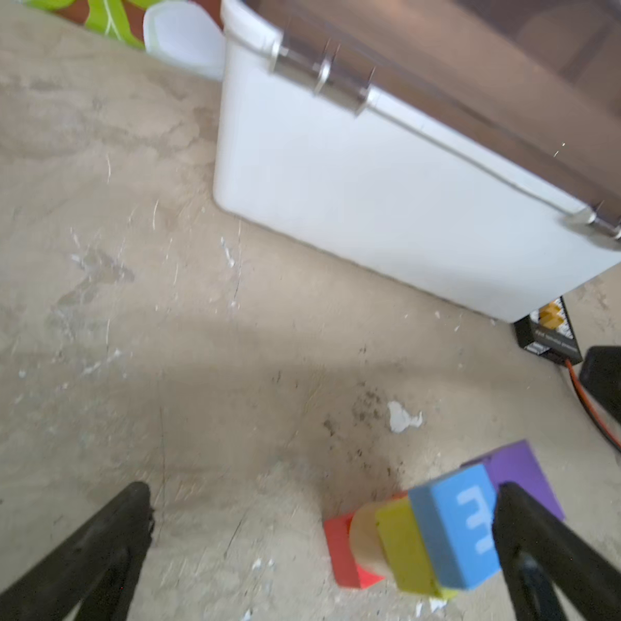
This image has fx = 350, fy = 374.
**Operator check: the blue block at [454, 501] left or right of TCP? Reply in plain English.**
For alignment with the blue block at [454, 501], the direction of travel is right.

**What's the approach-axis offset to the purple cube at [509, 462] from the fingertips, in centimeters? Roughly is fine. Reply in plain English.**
Along the gripper's pointing direction, the purple cube at [509, 462] lies ahead of the fingertips by 4 cm.

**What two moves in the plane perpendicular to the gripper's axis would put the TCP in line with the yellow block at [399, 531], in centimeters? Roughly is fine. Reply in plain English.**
Aligning the claw with the yellow block at [399, 531] in the end effector's frame takes 3 cm right and 5 cm down.

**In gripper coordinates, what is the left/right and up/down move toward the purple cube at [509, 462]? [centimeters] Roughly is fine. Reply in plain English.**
The sideways and vertical offset from the gripper's axis to the purple cube at [509, 462] is 8 cm right and 3 cm down.

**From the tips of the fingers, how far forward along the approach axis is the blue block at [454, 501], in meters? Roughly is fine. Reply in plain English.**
The axial distance from the jaws to the blue block at [454, 501] is 0.02 m.

